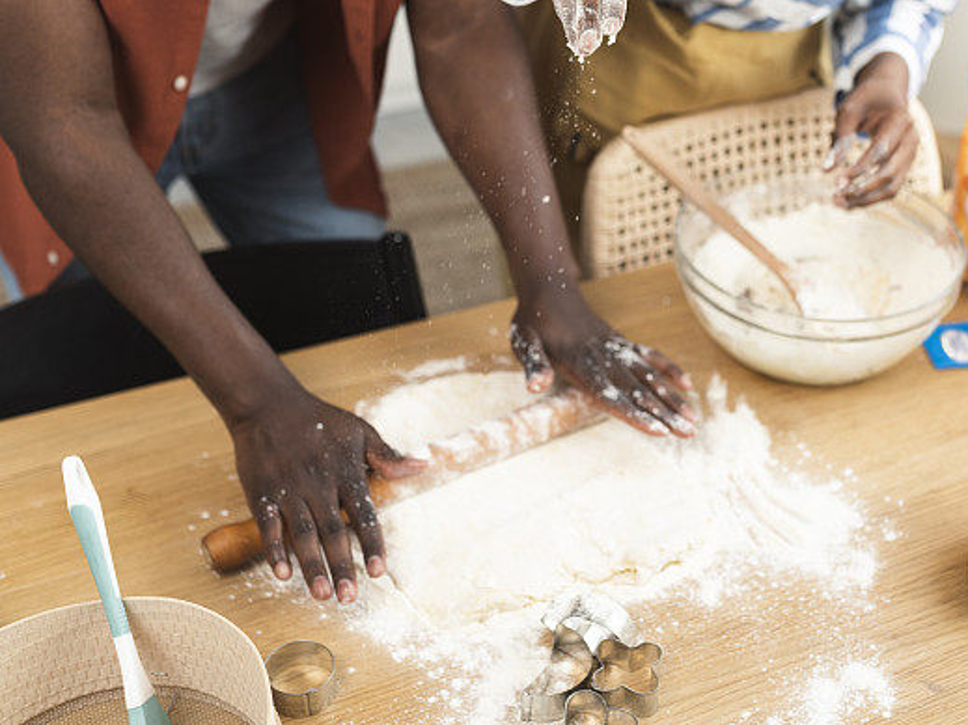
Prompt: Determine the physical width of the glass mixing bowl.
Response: Approximately 0.8 feet.

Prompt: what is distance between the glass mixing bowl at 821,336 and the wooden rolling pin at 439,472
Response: It's about 1.1 feet.

